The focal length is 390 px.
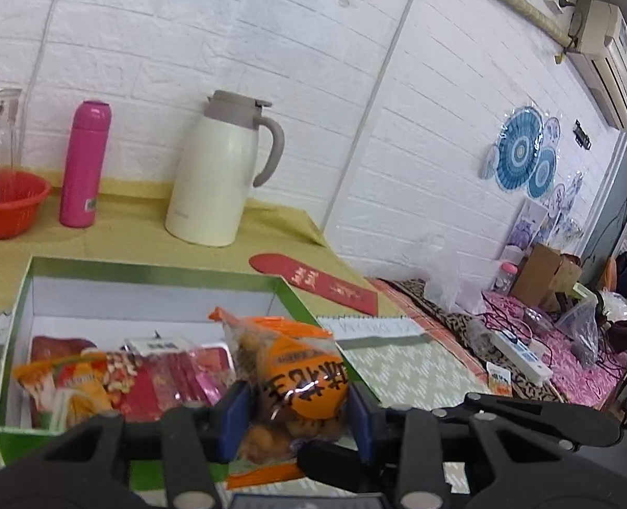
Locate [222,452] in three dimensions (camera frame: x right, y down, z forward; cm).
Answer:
(-2.4, 5.2, 9.2)

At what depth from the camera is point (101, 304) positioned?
0.353 m

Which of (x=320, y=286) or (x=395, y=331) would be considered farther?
(x=320, y=286)

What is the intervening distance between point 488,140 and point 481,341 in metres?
0.617

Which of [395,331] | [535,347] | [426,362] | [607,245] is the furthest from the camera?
[607,245]

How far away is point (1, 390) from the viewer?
16.2 cm

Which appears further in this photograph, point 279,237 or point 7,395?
point 279,237

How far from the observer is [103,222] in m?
0.588

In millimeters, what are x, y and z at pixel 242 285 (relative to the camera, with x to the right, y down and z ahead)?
(-79, 34, 428)

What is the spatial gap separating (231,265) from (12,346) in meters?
0.410

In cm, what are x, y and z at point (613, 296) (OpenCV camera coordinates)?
(156.2, 16.9, 156.1)

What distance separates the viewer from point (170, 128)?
25.25 inches

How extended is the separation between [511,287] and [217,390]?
152.3 centimetres

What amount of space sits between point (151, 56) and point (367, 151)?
20.50 inches

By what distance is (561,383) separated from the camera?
2.740ft

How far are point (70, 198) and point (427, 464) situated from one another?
61.7 cm

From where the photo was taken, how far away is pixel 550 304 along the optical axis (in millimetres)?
1370

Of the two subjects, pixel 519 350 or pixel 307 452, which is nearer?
pixel 307 452

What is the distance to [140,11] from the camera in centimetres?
51.1

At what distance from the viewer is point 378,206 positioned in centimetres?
97.8

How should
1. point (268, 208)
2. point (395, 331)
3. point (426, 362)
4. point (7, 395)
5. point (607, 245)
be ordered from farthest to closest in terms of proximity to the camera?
1. point (607, 245)
2. point (268, 208)
3. point (395, 331)
4. point (426, 362)
5. point (7, 395)

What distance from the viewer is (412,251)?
1130 mm

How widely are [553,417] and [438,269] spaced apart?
945 millimetres
